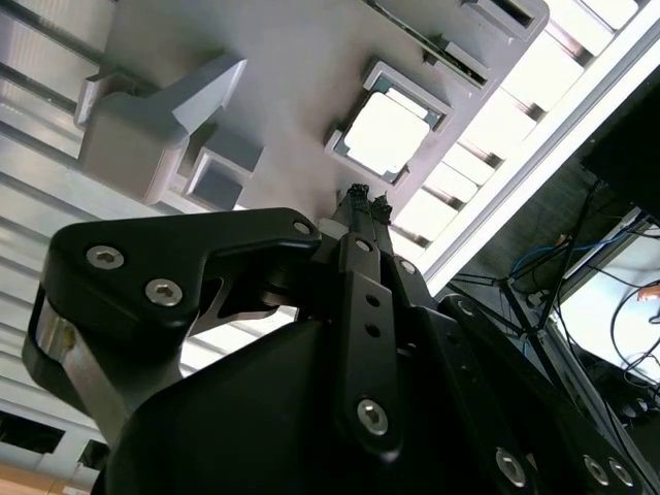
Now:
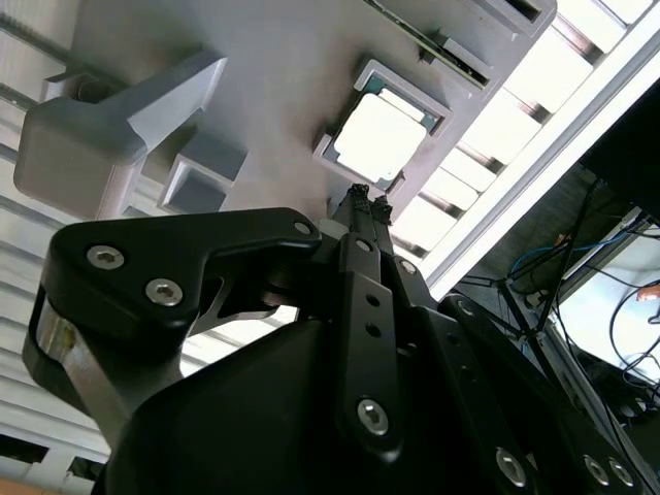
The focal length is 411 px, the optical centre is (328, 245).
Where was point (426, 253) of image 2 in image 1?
[429, 243]
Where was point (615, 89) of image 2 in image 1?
[604, 89]
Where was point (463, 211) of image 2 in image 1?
[464, 204]
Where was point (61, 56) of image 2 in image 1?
[96, 58]
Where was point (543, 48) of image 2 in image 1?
[538, 52]
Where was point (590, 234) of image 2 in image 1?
[590, 234]
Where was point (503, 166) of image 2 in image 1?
[501, 161]
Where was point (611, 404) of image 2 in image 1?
[612, 404]
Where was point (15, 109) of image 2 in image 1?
[50, 107]
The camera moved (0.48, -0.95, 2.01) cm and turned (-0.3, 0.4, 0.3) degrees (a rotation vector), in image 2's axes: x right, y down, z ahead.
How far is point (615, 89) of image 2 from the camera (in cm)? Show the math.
Same point in image 1: (604, 89)
Lens distortion: small
With the camera's turn undone = (604, 89) rotated by (0.3, -0.4, -0.3) degrees = (600, 86)
Parallax in x = 600 − 615 = -15 px
Pixels from centre = 600 − 328 = 272 px
Depth = (focal length × move right − pixels from centre × move ahead) / parallax = (411 × 0.48 − 272 × 2.01) / (-15) = (197.28 − 546.72) / (-15) = -349.44 / (-15) = 23.3 cm
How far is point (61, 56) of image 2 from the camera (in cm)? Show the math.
Same point in image 1: (96, 58)
Lens distortion: small
With the camera's turn undone = (96, 58) rotated by (0.3, -0.4, -0.3) degrees = (91, 56)
Parallax in x = 91 − 61 = 30 px
Pixels from centre = 91 − 328 = -237 px
Depth = (focal length × move right − pixels from centre × move ahead) / parallax = (411 × 0.48 − (-237) × 2.01) / 30 = (197.28 − (-476.37)) / 30 = 673.65 / 30 = 22.5 cm
